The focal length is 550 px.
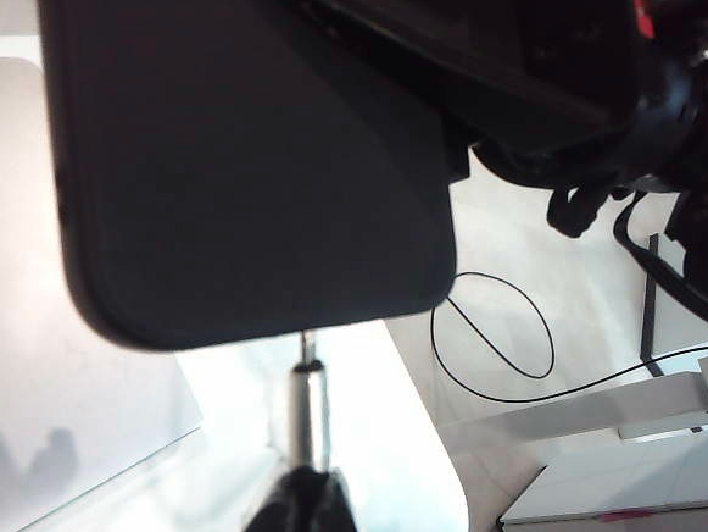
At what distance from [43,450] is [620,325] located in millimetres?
2752

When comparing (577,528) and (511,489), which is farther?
(511,489)

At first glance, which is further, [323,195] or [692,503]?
[692,503]

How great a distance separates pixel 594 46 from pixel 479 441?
3.640 ft

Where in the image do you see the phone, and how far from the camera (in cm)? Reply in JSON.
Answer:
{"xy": [255, 161], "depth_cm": 9.5}

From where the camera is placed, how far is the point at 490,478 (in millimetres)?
1534

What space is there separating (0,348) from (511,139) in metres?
0.241

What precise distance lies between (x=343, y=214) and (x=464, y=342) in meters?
1.661

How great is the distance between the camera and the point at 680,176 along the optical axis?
7.78 inches

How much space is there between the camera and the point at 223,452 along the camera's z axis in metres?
0.329

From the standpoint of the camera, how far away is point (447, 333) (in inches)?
65.65

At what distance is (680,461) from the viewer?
1373 mm

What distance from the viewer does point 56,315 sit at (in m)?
0.275

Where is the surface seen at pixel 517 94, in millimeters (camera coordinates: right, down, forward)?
(35, -37, 119)

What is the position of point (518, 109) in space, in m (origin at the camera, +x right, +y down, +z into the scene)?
(0.037, -0.035, 0.123)

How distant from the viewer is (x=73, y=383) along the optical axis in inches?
10.61

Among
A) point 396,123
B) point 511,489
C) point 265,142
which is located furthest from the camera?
point 511,489

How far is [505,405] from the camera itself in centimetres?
172.8
